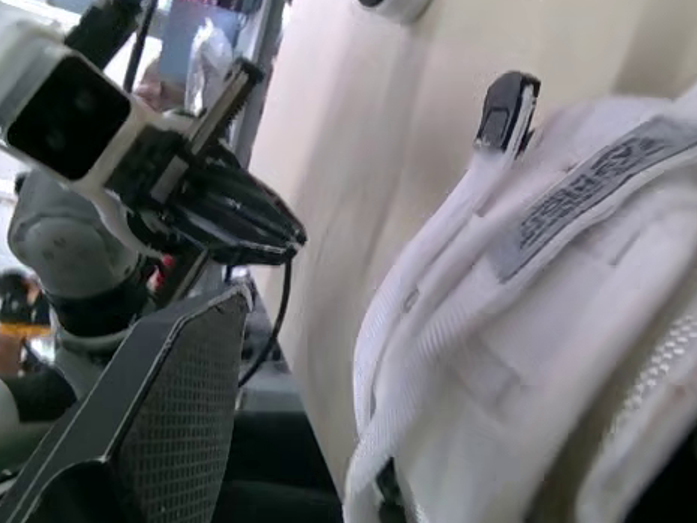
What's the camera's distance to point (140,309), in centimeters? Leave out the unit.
39.0
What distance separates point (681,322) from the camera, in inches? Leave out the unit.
2.7
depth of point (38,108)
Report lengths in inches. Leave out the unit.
8.5
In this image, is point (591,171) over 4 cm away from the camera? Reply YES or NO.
YES
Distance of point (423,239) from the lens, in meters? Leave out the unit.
0.125
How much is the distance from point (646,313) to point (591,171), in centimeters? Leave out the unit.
2.8
